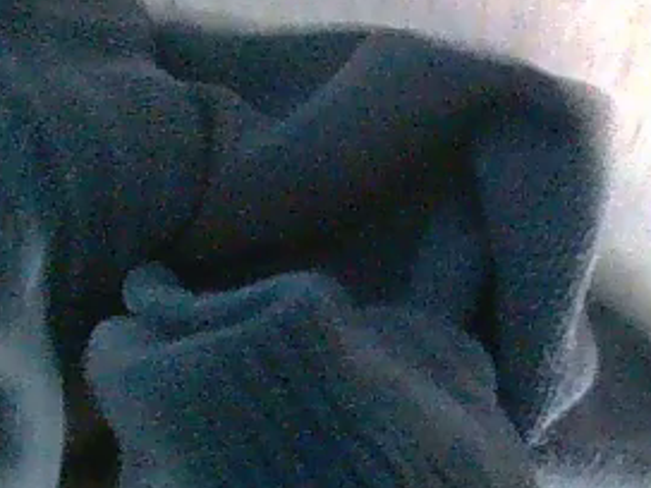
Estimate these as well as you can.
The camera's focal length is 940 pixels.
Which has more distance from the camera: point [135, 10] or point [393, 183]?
point [135, 10]

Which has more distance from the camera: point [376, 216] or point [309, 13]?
point [309, 13]

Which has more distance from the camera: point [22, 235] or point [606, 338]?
point [606, 338]

